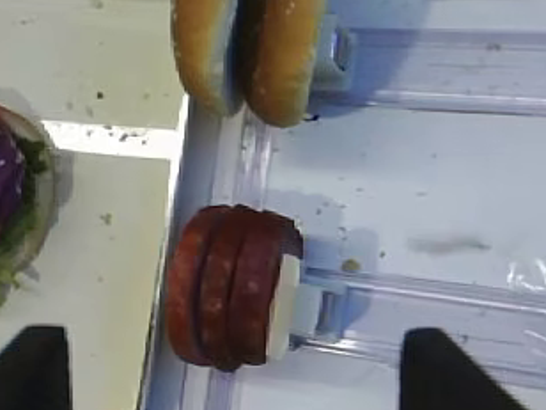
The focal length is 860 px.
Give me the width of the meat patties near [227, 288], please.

5 centimeters

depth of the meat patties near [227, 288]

33 centimeters

